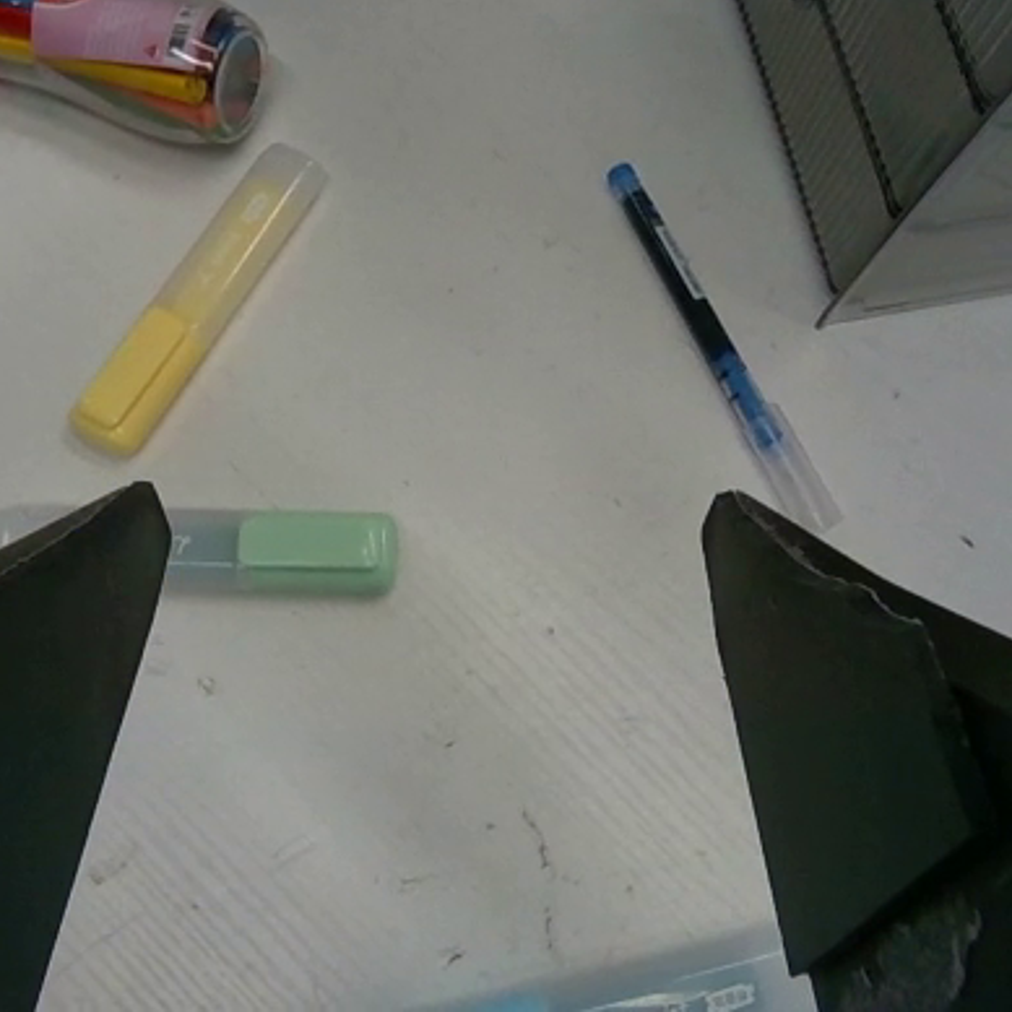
Operator: If only the left half of the picture were blacked out, would the green highlighter @ (x=225, y=550) be mostly blacked out too?
Robot: yes
Operator: To push the yellow highlighter @ (x=144, y=375) off the nearer of the photo's left and right edges, which side of it do I poke, right or left?
Robot: right
